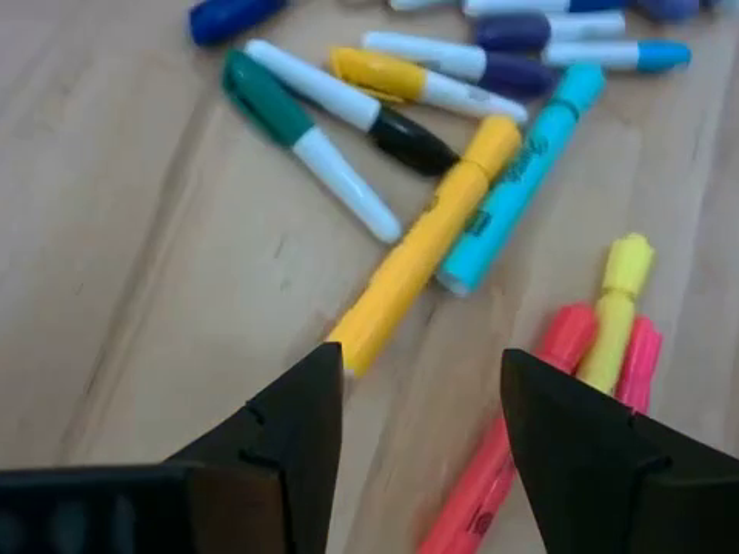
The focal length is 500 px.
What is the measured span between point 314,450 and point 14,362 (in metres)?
0.12

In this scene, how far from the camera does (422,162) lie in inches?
7.46

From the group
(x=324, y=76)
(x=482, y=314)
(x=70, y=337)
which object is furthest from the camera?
(x=482, y=314)

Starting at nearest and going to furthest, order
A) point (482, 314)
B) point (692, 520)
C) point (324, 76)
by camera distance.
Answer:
point (692, 520) → point (324, 76) → point (482, 314)

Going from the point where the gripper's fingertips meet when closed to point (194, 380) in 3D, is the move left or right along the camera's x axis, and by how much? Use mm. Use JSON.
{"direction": "left", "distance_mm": 70}

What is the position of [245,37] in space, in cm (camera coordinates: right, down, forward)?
(-4.4, -8.5, 17.8)

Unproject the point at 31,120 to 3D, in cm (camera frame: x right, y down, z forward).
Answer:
(-10.3, -4.8, 15.4)

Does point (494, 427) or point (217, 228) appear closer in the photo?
point (217, 228)

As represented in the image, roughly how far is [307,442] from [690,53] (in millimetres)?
274

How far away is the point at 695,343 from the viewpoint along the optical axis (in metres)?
0.24

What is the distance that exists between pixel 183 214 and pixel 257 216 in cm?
2.4

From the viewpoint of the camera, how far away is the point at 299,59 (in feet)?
0.60

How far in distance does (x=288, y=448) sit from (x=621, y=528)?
4.4 cm

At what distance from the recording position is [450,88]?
19.3cm

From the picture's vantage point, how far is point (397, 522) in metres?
0.18

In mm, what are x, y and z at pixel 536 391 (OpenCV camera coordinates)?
(29, 20, 86)

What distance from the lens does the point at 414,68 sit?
0.620ft

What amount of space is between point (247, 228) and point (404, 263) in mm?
56

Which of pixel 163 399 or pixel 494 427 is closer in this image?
pixel 163 399

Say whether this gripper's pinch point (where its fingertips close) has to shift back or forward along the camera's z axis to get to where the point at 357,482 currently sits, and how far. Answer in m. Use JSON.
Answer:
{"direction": "forward", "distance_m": 0.068}

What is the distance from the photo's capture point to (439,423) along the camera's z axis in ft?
0.62

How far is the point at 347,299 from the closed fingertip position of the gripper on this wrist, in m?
0.08

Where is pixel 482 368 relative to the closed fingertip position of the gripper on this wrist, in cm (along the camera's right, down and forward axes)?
(3.2, 1.7, 8.9)

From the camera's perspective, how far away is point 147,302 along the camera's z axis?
16.0cm

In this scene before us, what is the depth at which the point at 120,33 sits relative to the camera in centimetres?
16.5

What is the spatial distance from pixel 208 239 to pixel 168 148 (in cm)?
3.3

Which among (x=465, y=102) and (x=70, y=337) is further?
(x=465, y=102)
